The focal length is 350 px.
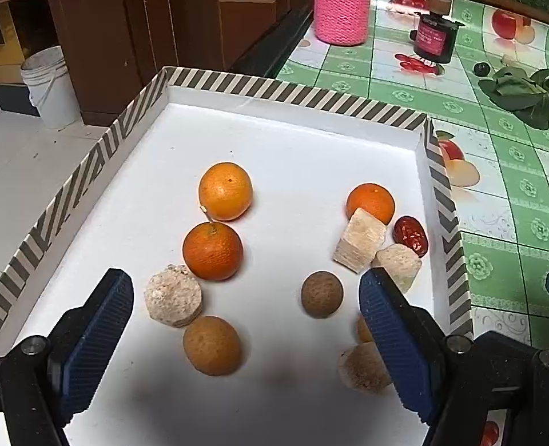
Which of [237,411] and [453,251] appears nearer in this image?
[237,411]

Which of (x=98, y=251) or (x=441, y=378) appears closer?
(x=441, y=378)

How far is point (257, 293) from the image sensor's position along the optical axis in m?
0.188

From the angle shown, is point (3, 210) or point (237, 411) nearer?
point (237, 411)

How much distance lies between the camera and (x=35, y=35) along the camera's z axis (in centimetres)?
137.0

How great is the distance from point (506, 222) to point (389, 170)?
0.350 ft

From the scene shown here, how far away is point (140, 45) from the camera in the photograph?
1213 mm

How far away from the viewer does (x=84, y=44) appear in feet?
3.938

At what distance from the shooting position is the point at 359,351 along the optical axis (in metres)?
0.152

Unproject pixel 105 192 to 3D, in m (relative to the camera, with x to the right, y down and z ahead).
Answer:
(-0.113, -0.018, 0.216)

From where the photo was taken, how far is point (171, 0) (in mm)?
1138

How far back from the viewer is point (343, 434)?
0.468ft

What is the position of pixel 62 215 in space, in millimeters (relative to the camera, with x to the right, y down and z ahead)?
(-119, -1, 174)

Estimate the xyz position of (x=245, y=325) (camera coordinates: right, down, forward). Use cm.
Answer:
(-1.4, 5.3, 17.6)

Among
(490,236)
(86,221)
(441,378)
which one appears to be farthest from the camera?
(490,236)

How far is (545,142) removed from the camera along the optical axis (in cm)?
30.2

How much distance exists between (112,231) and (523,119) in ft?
1.409

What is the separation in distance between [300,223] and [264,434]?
0.127m

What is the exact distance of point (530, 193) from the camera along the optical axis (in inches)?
9.96

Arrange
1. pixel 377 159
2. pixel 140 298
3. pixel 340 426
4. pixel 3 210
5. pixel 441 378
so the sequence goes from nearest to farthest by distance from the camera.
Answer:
pixel 441 378, pixel 340 426, pixel 140 298, pixel 377 159, pixel 3 210

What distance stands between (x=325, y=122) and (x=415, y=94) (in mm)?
149

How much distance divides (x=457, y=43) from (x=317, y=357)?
0.541 metres

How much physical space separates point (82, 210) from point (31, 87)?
1739 mm
